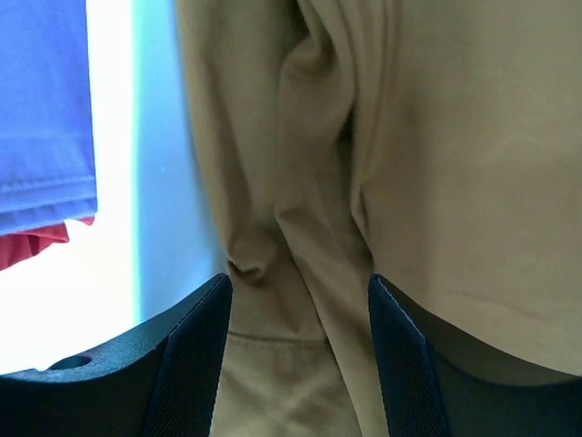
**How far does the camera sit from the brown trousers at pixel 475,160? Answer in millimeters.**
161 millimetres

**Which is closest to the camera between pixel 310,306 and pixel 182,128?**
Pixel 182,128

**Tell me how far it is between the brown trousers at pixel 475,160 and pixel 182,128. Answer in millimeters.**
107 millimetres

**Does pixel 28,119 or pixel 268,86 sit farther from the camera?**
Pixel 268,86

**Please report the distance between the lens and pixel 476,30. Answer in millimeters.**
150 millimetres

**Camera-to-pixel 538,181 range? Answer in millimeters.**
158 millimetres

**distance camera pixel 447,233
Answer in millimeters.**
165 millimetres

